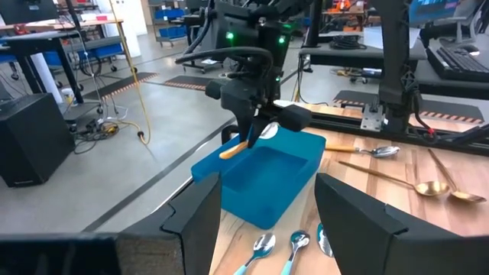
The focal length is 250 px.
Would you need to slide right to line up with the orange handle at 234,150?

Nope.

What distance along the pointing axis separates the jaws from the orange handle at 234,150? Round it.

31 cm.

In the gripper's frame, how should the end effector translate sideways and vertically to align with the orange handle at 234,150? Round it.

Left: 3 cm / down: 11 cm.

